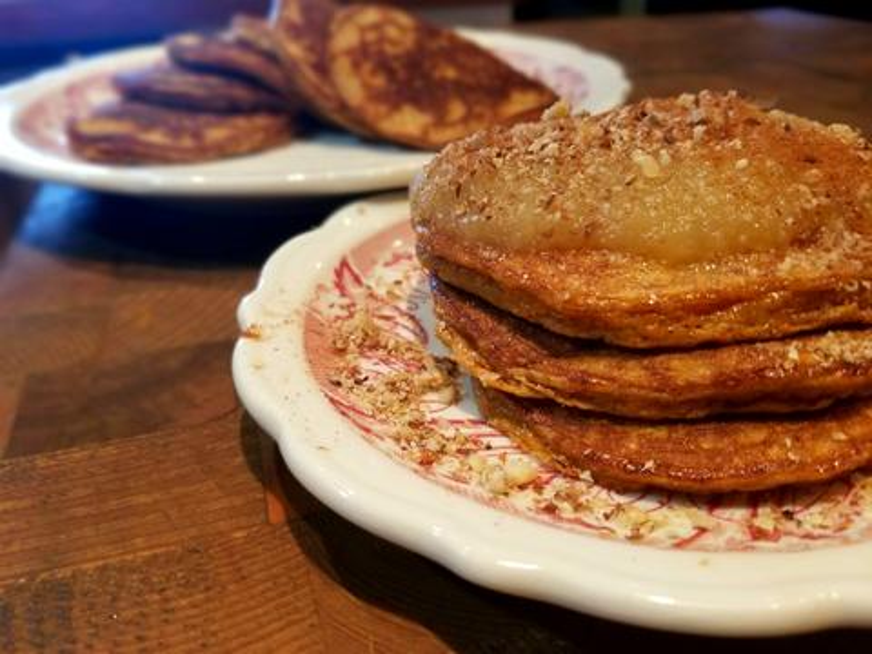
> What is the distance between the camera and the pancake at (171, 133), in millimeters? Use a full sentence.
The z-distance from the camera to the pancake at (171, 133) is 595 mm.
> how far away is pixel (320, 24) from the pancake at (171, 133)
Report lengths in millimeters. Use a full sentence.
The vector from the pancake at (171, 133) to pixel (320, 24) has a length of 96 mm.
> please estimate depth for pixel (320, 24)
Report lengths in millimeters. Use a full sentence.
Seen from the camera, pixel (320, 24) lies at a depth of 637 mm.
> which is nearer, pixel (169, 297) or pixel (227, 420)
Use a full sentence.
Comparing how far pixel (169, 297) and pixel (227, 420) are from the camera, the nearer is pixel (227, 420).
